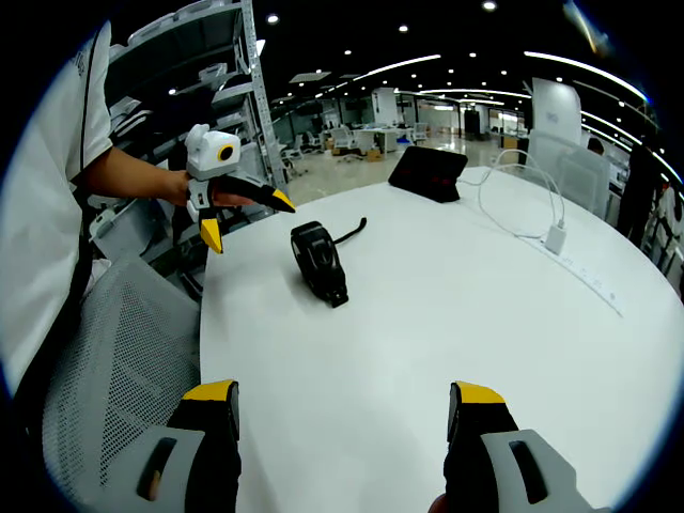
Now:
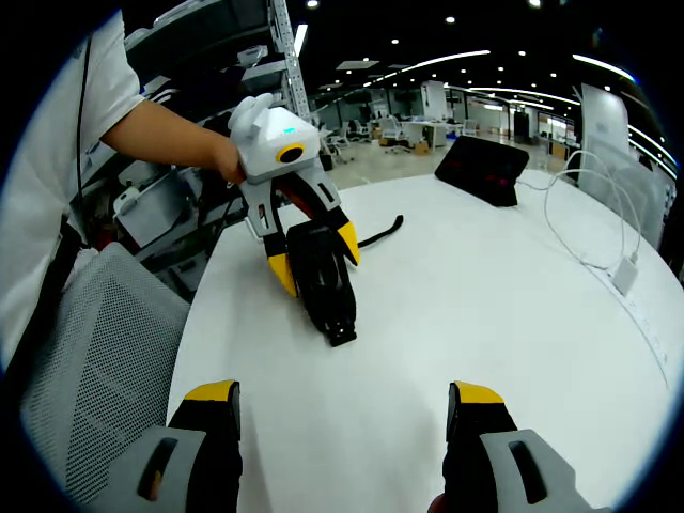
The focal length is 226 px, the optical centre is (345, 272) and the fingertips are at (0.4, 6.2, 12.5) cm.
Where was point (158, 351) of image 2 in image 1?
[177, 347]
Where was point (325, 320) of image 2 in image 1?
[326, 290]
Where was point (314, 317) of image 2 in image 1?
[316, 293]
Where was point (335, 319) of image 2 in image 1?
[332, 288]
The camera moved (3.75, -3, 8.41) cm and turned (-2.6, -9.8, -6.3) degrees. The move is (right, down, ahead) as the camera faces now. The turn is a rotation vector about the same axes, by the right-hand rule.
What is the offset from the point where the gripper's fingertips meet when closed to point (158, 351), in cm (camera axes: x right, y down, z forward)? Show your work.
Same point in image 1: (177, 347)
Lens distortion: too large to triangulate
Estimated depth ≈ 19.6 cm
Right of the camera ≈ -23.0 cm
Down from the camera ≈ 9.7 cm
Offset = (right, down, depth) - fingertips = (-23.0, 9.7, 19.6) - (0.4, 6.2, 12.5) = (-23.4, 3.5, 7.1) cm
Between the fingers? no
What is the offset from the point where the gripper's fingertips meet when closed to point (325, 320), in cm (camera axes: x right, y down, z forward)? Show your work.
Same point in image 1: (326, 290)
Lens distortion: small
Without the rotation = (326, 290) rotated by (2.6, 9.8, 6.3) degrees = (363, 280)
Parallax in y = 280 - 320 = -40 px
Pixels from centre = 280 - 272 = 8 px
Depth = (focal length · move down - pixels from centre · move ahead) / parallax = (226 · (-3) - 8 · 8.41) / (-40) = (-678 - 67.28) / (-40) = -745.28 / (-40) = 18.6 cm
Right of the camera = (x - centre x) · depth / focal length = (325 - 345) · 18.6 / 226 = -1.6 cm
Down from the camera = (y - centre y) · depth / focal length = (320 - 272) · 18.6 / 226 = 4.0 cm
Offset = (right, down, depth) - fingertips = (-1.6, 4.0, 18.6) - (0.4, 6.2, 12.5) = (-2.0, -2.2, 6.1) cm
Between the fingers? no
